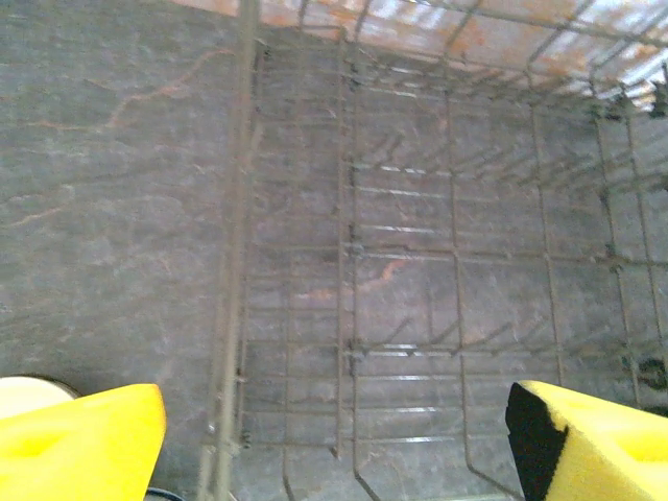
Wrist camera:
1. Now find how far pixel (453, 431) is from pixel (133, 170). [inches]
About 16.4 inches.
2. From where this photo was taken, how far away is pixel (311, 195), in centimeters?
About 44.2 centimeters.
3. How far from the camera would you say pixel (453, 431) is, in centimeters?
About 41.4 centimeters.
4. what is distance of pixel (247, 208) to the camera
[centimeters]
About 42.5 centimeters.
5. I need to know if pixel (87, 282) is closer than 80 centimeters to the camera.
Yes.
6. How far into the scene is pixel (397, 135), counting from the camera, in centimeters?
About 48.2 centimeters.
